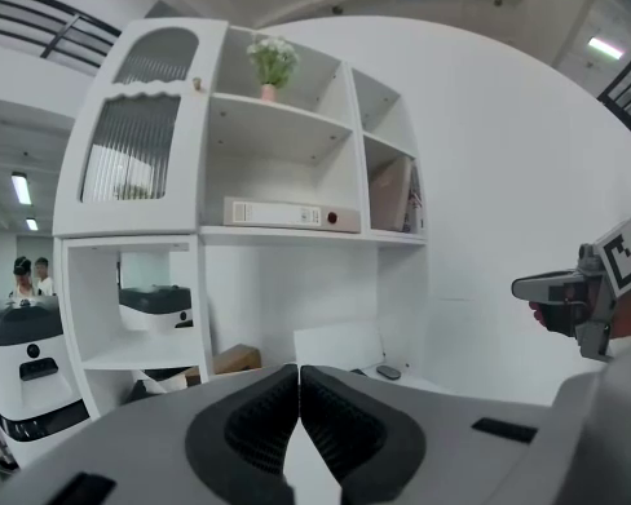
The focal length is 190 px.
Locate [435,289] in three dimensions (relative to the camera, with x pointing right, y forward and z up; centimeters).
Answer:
(52.9, 79.2, -15.6)

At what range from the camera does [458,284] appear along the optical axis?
2.445ft

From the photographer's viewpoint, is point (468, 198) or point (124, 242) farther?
point (468, 198)

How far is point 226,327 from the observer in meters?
1.23

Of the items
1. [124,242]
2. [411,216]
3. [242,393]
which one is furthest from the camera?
[411,216]

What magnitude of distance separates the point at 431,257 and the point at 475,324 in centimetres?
35.2

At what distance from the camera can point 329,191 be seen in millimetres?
643

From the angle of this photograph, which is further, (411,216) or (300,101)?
(300,101)

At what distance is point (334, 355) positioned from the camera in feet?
2.27

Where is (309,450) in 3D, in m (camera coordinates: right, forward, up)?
(-0.002, 0.329, -0.461)

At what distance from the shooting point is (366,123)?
0.86 metres

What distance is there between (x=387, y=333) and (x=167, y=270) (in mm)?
1778

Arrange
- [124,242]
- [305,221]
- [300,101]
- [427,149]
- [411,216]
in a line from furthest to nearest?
1. [427,149]
2. [300,101]
3. [411,216]
4. [305,221]
5. [124,242]

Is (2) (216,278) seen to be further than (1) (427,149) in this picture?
Yes

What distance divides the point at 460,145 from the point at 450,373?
1.04m

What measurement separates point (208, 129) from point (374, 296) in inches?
35.13

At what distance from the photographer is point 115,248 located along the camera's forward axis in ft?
0.96

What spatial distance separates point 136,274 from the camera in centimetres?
130.3

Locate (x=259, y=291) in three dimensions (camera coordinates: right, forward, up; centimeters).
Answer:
(-34.0, 113.6, -23.5)

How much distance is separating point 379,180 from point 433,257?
41.1cm

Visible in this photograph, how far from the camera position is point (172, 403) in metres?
0.05

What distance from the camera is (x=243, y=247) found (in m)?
1.18

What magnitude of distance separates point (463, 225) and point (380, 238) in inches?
20.06
